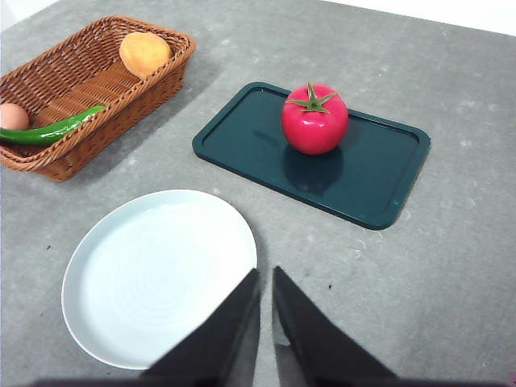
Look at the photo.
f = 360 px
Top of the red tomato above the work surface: 0.071m
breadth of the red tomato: 0.079m
